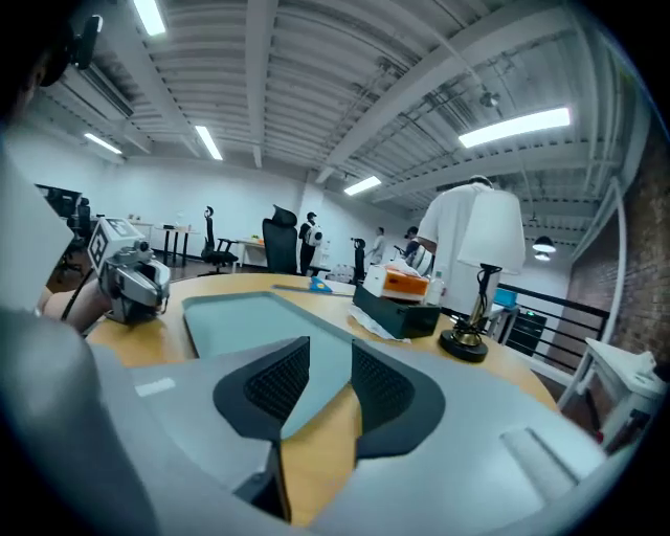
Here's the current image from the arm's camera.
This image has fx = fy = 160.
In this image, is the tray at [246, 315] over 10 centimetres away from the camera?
Yep.
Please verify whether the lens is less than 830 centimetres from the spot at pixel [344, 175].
Yep.
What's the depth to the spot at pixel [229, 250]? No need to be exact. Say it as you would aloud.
Three hundred forty-nine centimetres.
